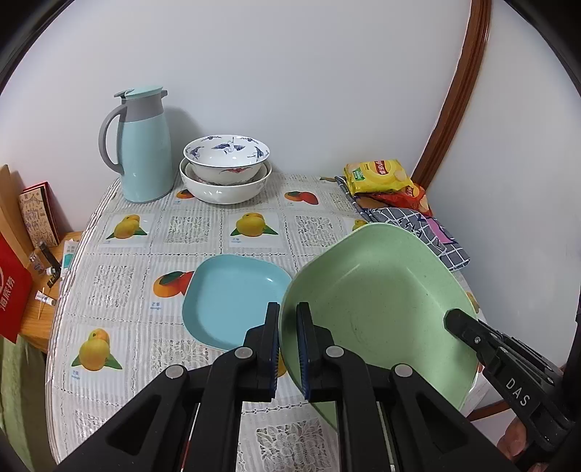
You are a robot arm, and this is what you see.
Going by depth from the camera, is point <240, 300> the nearer one relative to point <396, 102>? Reply YES or NO. YES
Can you tell how far point <204, 102> is from the camera? Tell me briefly. 40.4 centimeters or so.
Point <308, 438> from point <391, 166>, distance? Tell me briefly. Approximately 61.6 centimeters.
Point <122, 108> or point <308, 438>: which one is nearer the camera? Answer in a sentence. Point <308, 438> is closer.
Work out how far point <104, 272> is from the camera's viewpoint. Tell me briefly. 27.3 centimeters.
